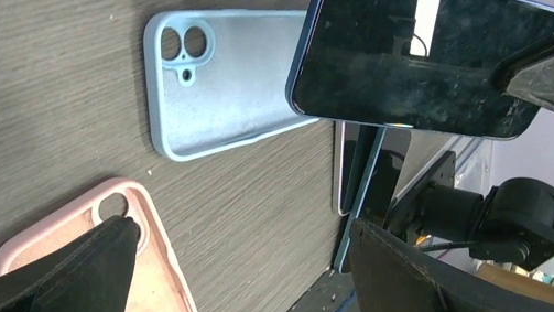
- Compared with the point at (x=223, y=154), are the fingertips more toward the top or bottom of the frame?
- The fingertips are closer to the bottom edge than the point at (x=223, y=154).
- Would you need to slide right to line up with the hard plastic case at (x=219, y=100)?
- No.
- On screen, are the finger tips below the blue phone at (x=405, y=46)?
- Yes.
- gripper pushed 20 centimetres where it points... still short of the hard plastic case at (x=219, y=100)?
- No.
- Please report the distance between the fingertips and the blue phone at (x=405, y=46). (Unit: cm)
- It measures 11.2 centimetres.
